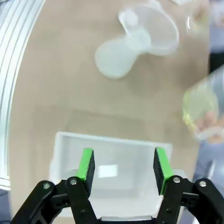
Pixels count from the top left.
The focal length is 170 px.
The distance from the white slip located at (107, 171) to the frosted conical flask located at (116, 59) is 30.9 centimeters.
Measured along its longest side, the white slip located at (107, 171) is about 5.7 centimeters.
